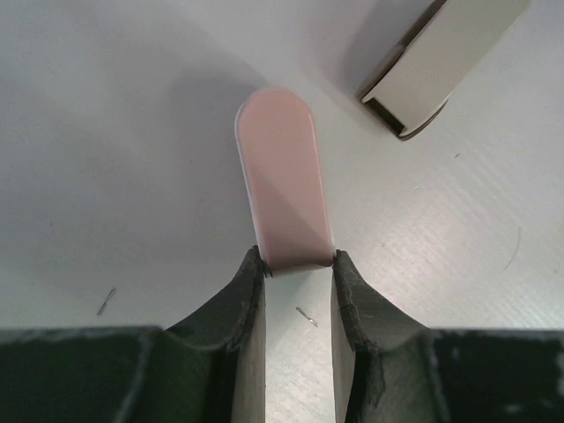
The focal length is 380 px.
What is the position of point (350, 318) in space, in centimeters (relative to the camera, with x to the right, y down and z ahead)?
(1.5, 2.4, 8.3)

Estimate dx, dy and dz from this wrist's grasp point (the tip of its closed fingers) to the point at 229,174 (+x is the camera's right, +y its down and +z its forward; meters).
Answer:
(-0.029, -0.033, 0.007)

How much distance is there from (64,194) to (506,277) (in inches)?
7.66

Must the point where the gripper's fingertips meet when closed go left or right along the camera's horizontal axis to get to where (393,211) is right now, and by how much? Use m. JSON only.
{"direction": "right", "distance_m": 0.041}

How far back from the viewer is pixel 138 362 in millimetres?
38

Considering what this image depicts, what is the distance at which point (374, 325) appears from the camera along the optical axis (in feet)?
0.25

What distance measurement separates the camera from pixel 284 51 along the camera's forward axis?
15.4 centimetres

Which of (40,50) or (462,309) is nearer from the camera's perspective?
(40,50)

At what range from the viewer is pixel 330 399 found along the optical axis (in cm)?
16.8

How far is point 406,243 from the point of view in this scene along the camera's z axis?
16.6 centimetres

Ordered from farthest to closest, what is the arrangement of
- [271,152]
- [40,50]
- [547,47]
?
1. [547,47]
2. [40,50]
3. [271,152]

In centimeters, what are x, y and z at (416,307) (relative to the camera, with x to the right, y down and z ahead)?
(6.1, 4.4, 16.9)

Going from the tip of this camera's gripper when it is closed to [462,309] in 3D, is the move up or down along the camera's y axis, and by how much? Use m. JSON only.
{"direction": "down", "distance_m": 0.027}

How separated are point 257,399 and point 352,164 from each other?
0.328 feet

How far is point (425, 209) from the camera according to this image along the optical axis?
0.17 metres

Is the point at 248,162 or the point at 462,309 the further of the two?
the point at 462,309

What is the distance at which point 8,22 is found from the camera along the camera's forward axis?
0.14 metres

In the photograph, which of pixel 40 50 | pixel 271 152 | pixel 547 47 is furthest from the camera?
pixel 547 47

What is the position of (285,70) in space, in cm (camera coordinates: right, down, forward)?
(0.2, -5.7, 15.5)

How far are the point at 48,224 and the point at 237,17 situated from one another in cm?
10.9

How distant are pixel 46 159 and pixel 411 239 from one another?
0.15 m

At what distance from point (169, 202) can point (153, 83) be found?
0.152 ft

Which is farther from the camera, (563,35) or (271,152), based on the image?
(563,35)

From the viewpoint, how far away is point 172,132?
0.500 feet

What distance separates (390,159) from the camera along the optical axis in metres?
0.16

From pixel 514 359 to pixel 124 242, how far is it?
5.81 inches

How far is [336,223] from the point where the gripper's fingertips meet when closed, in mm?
24
